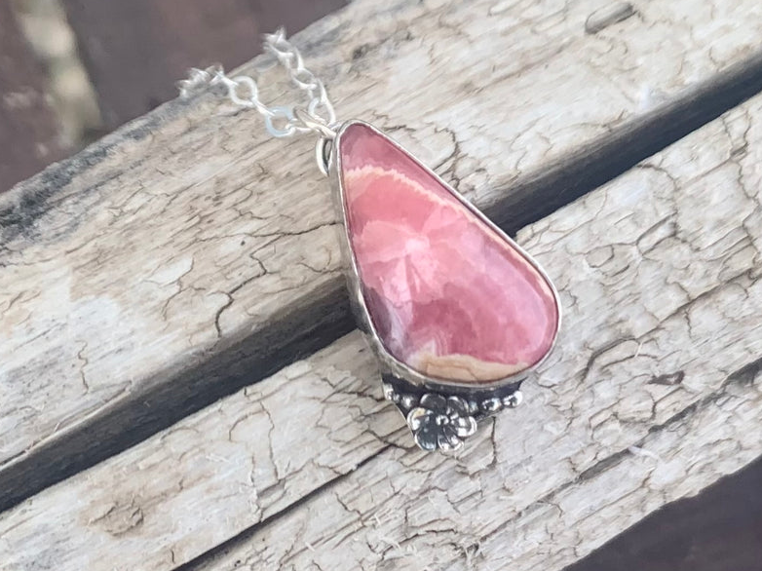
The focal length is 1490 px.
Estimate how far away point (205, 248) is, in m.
0.118
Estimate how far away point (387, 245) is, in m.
0.116
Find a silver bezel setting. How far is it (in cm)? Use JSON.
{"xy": [405, 383], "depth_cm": 11.5}
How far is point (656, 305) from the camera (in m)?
0.118
